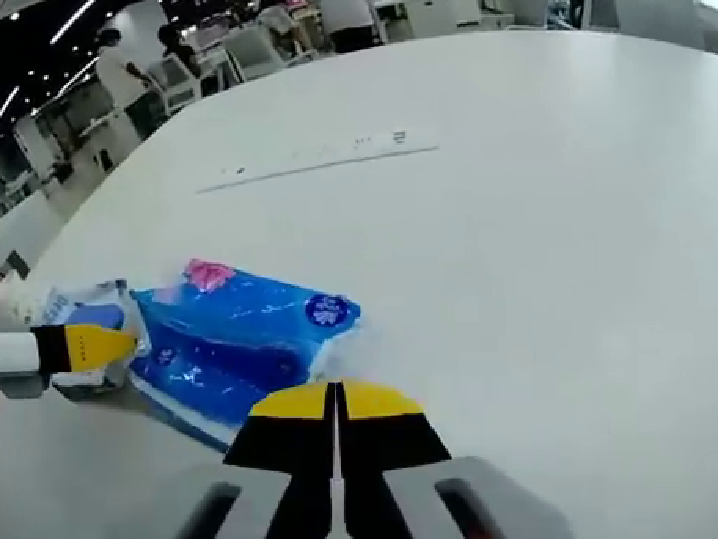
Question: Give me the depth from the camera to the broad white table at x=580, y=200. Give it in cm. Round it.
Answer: The camera is 21 centimetres from the broad white table at x=580, y=200.

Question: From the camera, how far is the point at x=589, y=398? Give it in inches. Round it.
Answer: Around 5 inches.

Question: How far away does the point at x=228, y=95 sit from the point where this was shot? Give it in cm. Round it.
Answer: 78 centimetres or so.

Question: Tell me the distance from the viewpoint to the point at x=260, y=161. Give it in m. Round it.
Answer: It's about 0.39 metres away.

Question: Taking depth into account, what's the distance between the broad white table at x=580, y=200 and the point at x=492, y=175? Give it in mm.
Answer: About 80 millimetres apart.

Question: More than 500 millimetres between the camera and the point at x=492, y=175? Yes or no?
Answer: No

